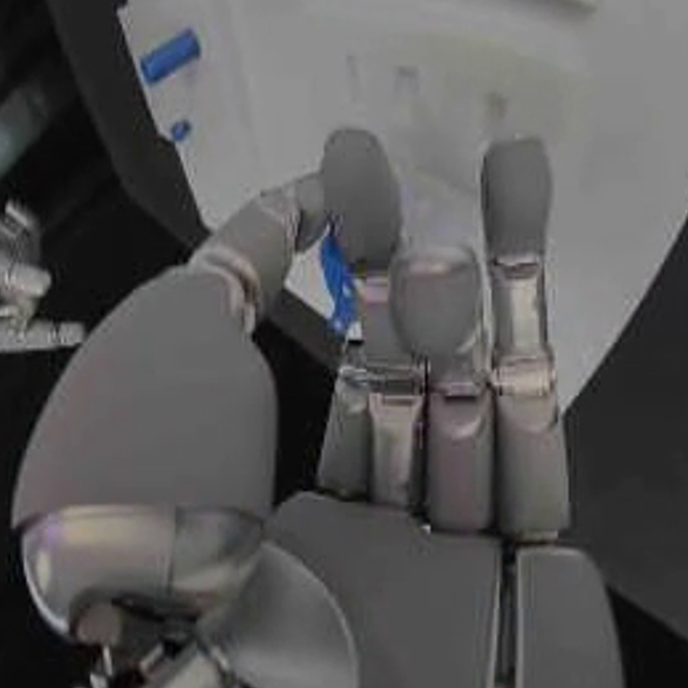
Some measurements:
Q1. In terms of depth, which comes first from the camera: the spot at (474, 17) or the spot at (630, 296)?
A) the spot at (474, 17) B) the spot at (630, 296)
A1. A

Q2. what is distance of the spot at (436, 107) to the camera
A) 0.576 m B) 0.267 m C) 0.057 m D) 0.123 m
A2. D

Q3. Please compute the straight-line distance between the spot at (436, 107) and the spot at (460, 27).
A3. 0.027 m

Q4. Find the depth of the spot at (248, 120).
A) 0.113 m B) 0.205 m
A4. B

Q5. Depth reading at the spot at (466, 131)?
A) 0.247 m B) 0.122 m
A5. B

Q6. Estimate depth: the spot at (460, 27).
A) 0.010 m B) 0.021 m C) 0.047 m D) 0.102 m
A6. D

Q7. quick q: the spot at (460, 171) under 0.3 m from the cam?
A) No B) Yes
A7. B

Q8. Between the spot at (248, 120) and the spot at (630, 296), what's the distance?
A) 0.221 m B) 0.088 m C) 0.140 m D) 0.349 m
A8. A

